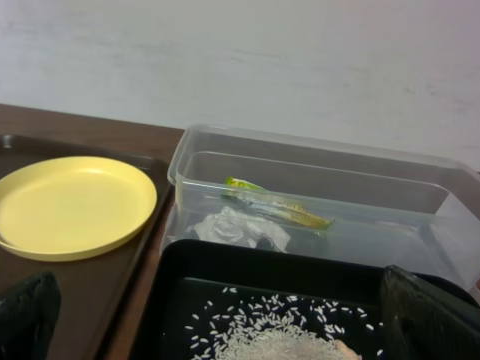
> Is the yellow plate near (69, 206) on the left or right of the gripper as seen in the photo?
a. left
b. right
a
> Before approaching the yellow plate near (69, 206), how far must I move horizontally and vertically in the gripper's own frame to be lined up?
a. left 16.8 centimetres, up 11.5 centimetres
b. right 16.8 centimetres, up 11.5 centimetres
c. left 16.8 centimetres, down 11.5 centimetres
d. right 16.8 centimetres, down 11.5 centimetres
c
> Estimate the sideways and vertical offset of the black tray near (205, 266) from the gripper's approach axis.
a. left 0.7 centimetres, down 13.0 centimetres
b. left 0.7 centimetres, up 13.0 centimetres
a
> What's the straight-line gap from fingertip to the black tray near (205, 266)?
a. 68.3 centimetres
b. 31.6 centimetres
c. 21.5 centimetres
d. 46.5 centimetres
c
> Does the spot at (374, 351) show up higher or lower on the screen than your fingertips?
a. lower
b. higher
a
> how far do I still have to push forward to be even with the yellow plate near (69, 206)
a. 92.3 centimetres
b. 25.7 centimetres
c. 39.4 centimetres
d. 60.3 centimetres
b
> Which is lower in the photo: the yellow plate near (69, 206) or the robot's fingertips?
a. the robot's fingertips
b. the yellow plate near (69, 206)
a
